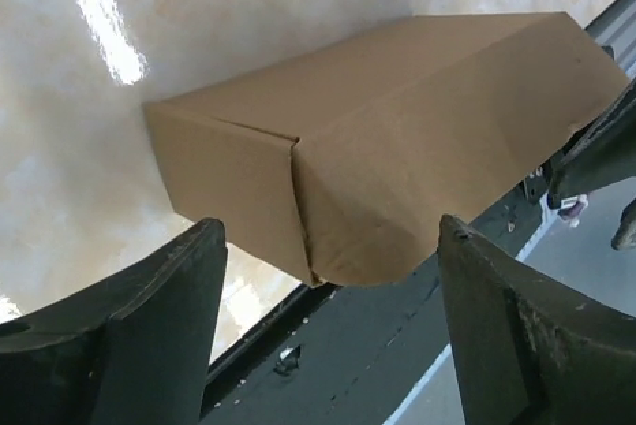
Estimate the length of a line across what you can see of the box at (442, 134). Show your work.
True span ≈ 20.8 cm
Edges: (193, 218), (623, 74)
Span in the image = √((623 - 193)² + (218 - 74)²) = 453 px
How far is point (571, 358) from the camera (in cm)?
6.6
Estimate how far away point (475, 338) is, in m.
0.11
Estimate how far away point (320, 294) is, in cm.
30.9
